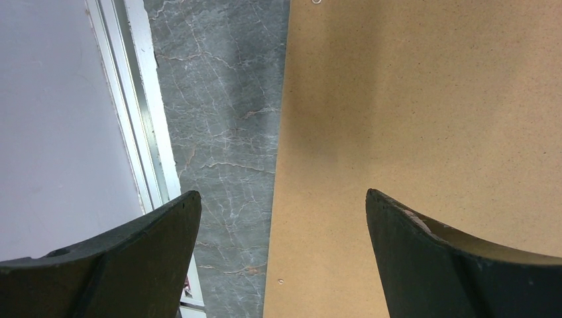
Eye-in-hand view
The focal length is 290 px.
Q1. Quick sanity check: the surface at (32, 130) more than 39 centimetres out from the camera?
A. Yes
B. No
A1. B

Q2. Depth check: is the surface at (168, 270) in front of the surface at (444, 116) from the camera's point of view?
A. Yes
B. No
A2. A

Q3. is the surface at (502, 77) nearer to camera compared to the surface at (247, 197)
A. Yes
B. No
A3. A

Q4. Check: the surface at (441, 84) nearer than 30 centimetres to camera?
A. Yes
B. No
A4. A

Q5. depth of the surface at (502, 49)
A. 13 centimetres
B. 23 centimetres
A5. A

